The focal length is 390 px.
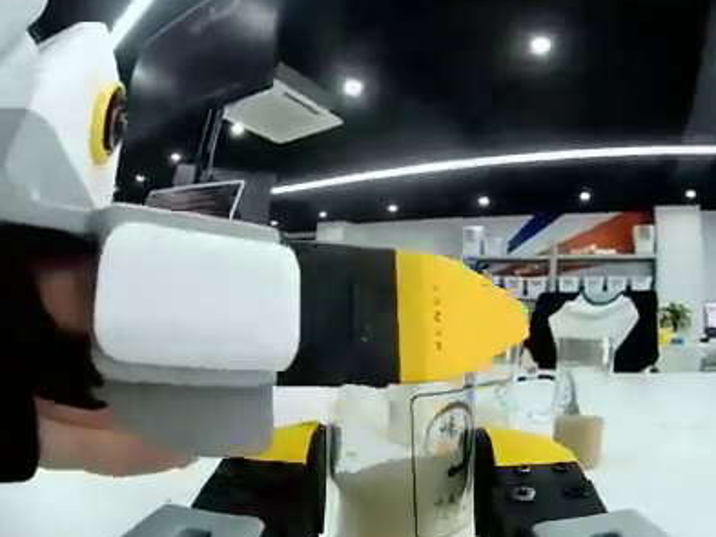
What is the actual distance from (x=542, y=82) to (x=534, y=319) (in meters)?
2.516

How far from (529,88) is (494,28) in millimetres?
817

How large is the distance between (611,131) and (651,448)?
399.7 cm

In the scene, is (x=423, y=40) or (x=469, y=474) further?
(x=423, y=40)

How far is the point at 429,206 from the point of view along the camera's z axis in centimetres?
586.2

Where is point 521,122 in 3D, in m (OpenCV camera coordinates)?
(1.622, -1.468, 3.409)

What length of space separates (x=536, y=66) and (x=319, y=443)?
329.2 centimetres

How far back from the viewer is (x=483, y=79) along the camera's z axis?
9.461ft

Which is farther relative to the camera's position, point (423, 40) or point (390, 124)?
point (390, 124)

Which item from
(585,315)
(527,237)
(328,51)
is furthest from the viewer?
(527,237)

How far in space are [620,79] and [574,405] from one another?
333.9cm

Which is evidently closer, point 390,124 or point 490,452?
point 490,452

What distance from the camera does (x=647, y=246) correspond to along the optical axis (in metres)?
3.864

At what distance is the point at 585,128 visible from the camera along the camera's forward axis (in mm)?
3231

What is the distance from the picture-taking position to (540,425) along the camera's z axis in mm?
422

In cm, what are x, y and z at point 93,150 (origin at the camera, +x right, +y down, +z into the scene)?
(-7.7, -3.3, 8.8)

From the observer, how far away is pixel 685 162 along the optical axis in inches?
126.12

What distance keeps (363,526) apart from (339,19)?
118.25 inches

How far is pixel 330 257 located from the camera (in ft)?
0.219

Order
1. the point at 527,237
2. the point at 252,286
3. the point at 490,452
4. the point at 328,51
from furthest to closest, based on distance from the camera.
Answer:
1. the point at 527,237
2. the point at 328,51
3. the point at 490,452
4. the point at 252,286

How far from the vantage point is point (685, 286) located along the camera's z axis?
3488 mm

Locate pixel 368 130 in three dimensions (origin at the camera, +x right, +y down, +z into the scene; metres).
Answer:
(0.100, -1.513, 4.023)

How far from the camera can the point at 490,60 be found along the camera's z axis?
8.636ft
